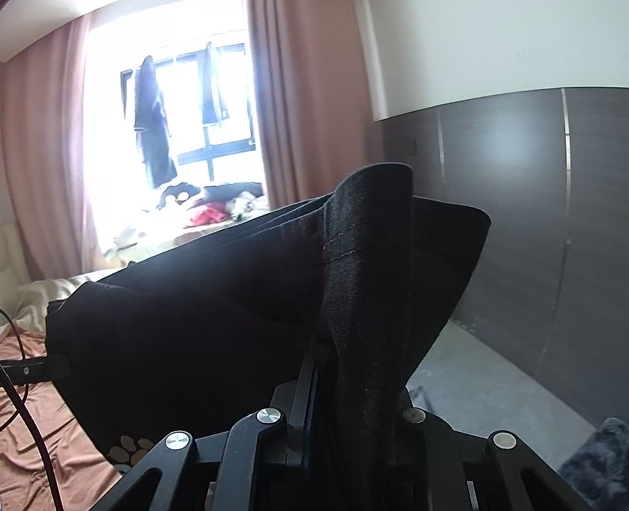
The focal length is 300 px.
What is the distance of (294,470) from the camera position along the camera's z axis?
62 millimetres

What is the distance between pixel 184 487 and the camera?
5.3cm

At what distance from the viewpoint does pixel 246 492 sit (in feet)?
0.163

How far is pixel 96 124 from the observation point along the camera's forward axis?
1449 mm

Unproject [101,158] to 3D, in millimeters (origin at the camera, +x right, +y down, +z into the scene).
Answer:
(-1310, -618, 1529)

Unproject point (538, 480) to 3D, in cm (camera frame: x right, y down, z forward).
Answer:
(5.1, 5.1, 4.3)

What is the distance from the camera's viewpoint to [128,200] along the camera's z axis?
1.749m

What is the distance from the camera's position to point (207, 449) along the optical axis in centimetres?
6.7

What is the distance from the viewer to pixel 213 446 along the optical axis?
68 mm

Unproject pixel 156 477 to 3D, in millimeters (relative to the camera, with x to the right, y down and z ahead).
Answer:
(-40, 52, 54)

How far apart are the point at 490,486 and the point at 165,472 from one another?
0.256 feet

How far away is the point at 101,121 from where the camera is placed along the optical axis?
148.2 cm

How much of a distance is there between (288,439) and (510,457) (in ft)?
0.188

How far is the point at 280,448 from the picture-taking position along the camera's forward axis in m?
0.068
